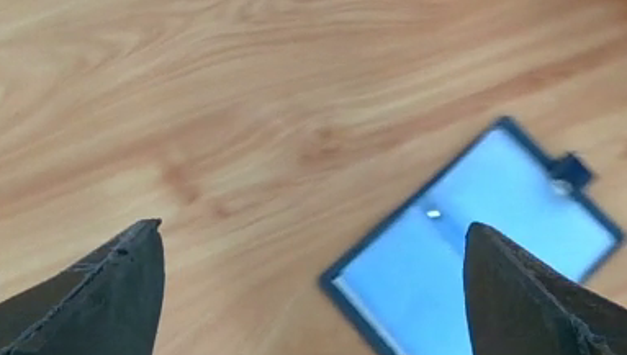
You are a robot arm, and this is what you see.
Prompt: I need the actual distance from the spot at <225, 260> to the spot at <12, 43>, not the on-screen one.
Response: Around 19.1 cm.

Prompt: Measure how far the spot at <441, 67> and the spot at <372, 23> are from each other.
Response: About 5.3 cm apart.

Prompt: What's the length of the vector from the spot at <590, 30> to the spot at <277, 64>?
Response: Around 20.8 cm.

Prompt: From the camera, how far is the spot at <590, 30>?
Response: Depth: 46.3 cm.

